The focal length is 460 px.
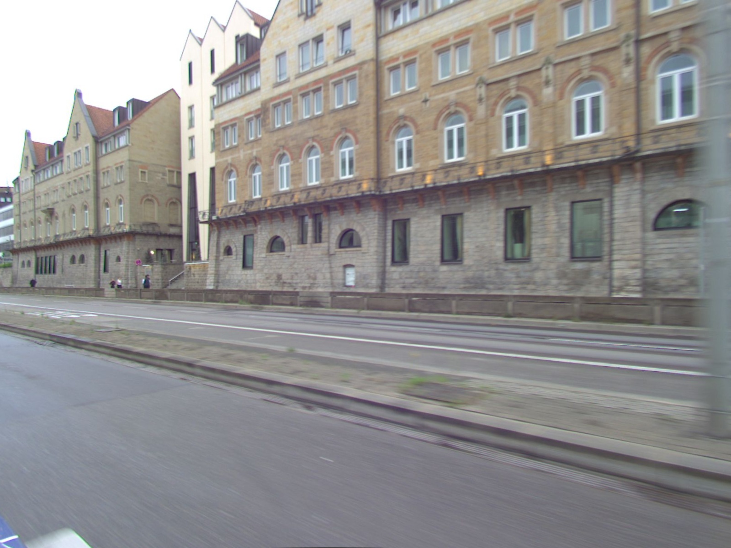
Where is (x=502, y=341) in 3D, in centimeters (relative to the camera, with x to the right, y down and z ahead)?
(342, 165, 1175)

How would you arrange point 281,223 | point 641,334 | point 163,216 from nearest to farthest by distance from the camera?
point 641,334 < point 281,223 < point 163,216

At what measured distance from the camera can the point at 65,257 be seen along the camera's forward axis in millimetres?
51194

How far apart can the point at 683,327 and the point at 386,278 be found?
13.2m

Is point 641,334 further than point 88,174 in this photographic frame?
No

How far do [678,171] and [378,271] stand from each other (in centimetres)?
1298

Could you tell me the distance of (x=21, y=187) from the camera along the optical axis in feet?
207

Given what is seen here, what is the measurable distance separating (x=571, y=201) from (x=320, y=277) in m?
13.3

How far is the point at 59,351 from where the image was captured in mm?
9891

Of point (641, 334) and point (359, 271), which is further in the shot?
point (359, 271)

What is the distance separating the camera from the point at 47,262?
56.5m

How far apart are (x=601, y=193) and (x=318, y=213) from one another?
14.5 meters

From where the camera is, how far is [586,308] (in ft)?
49.1

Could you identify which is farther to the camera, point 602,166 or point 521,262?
point 521,262

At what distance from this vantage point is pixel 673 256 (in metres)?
16.9

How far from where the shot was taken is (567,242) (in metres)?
18.9

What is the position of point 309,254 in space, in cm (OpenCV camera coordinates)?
(-330, -113, 2667)

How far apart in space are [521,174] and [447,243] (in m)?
4.44

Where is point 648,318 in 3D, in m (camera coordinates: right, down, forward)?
(8.21, 1.25, 13.92)

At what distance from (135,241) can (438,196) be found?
3283 centimetres

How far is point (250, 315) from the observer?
2135 cm

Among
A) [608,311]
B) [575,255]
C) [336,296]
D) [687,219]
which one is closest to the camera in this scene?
[608,311]

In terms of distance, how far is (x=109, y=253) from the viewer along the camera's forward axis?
45017 millimetres
